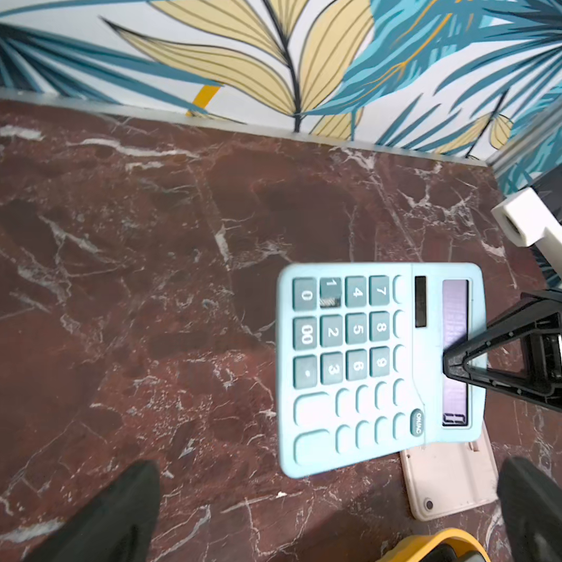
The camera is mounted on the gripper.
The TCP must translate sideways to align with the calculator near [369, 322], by 0.026 meters to the right.
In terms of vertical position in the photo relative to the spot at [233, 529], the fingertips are further up.
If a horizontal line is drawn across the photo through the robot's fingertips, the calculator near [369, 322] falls above it.
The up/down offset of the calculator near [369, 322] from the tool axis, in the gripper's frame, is 0.041 meters down.
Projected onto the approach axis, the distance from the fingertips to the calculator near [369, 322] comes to 0.126 meters.
